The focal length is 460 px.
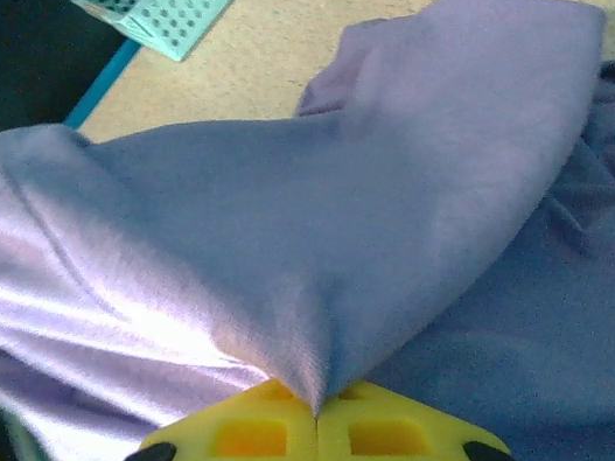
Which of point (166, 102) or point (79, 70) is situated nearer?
point (166, 102)

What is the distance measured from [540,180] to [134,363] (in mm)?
149

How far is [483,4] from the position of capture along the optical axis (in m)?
0.25

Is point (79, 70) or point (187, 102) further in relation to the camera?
point (79, 70)

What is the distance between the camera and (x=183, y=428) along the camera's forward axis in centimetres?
6.8

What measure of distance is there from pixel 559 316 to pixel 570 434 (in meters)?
0.05

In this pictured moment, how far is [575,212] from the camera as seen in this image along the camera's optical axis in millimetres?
232

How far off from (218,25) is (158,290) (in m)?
0.54

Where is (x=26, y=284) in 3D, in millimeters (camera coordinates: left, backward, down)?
(60, -97, 11)

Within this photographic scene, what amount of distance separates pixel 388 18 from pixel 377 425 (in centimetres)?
40.8

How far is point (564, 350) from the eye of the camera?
191 millimetres

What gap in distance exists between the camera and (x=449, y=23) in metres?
0.26

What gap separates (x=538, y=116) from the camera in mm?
188

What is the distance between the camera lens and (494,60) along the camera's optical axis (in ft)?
0.74

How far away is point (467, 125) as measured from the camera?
204mm

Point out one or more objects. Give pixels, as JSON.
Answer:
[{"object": "inside-out t-shirt", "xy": [379, 208]}]

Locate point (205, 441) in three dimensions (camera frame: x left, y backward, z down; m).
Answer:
(0.014, -0.065, 0.030)

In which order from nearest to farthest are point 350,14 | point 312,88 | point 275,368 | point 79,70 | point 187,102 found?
point 275,368 < point 312,88 < point 350,14 < point 187,102 < point 79,70
